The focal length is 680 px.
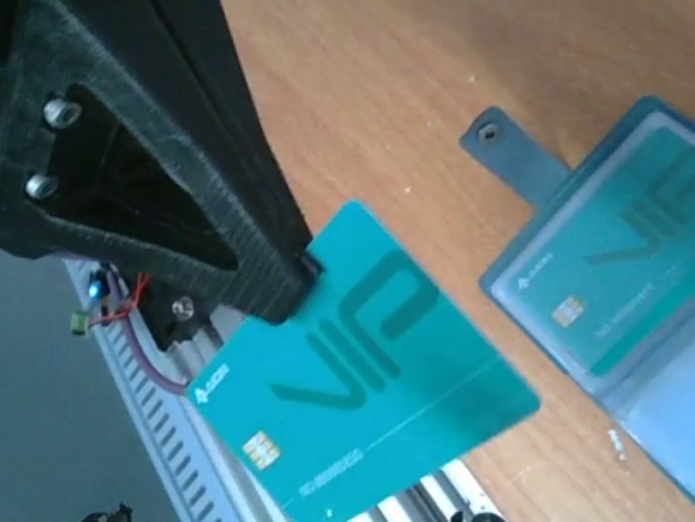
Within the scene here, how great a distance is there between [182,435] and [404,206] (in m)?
0.195

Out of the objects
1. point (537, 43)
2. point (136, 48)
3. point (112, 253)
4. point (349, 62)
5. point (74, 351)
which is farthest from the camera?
point (74, 351)

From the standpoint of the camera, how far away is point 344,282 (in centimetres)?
14.0

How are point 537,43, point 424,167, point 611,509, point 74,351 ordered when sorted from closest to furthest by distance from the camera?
point 611,509
point 537,43
point 424,167
point 74,351

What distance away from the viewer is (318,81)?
39.8cm

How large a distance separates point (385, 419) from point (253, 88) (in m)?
0.324

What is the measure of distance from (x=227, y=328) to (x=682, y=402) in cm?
24.6

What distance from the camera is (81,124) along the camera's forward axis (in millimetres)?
141

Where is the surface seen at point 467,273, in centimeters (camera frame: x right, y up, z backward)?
(5.5, -0.6, -32.0)

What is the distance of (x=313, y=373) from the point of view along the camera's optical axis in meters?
0.153

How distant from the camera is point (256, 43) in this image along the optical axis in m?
0.436

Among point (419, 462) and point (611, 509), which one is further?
point (611, 509)

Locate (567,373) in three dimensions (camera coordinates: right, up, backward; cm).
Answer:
(8.8, -4.6, -27.8)

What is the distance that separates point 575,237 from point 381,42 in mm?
162

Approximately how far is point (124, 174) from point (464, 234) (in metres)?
0.194

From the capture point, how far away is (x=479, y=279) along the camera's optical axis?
30.9 centimetres

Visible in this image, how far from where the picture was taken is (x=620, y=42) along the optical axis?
30.0 cm

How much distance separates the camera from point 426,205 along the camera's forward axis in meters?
0.340

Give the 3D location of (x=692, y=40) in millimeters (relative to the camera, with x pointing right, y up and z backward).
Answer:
(135, 86, -283)

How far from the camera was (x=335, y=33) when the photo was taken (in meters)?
0.397

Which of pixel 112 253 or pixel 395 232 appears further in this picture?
pixel 395 232

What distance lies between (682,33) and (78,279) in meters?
0.413

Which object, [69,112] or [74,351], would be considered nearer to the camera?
[69,112]
